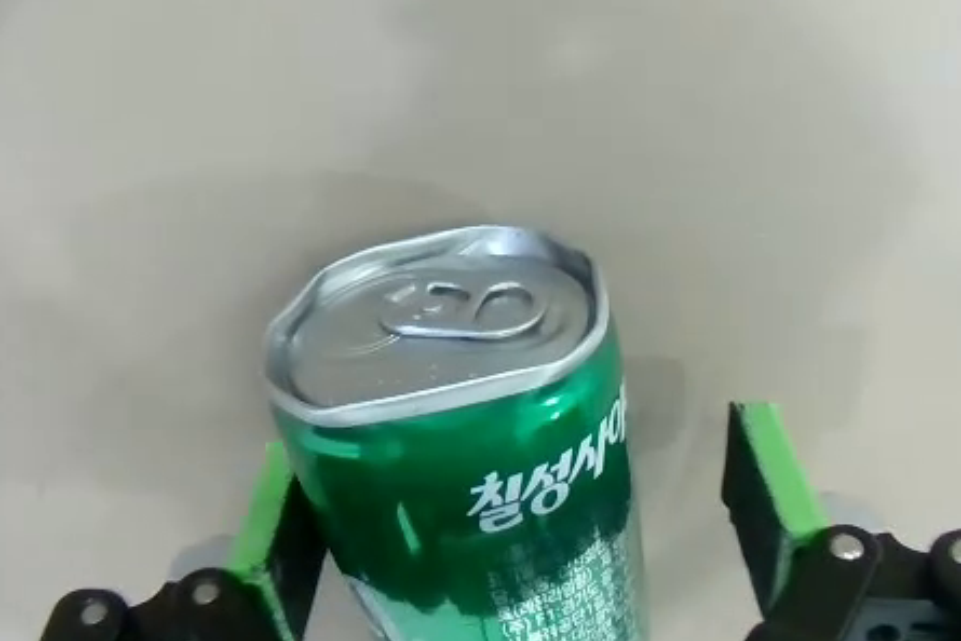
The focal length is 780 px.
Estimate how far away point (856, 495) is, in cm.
16.8
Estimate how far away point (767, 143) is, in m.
0.132
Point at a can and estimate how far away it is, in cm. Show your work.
Pixel: (445, 363)
Endpoints: (307, 492), (628, 450)
Apparent size = sqrt((628 - 307)^2 + (492 - 450)^2) = 324 px
Physical size ≈ 4.7 cm
Distance from the camera = focal length * physical size / apparent size = 780 * 4.7 / 324 = 11.3 cm
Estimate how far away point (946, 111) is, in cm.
13.2
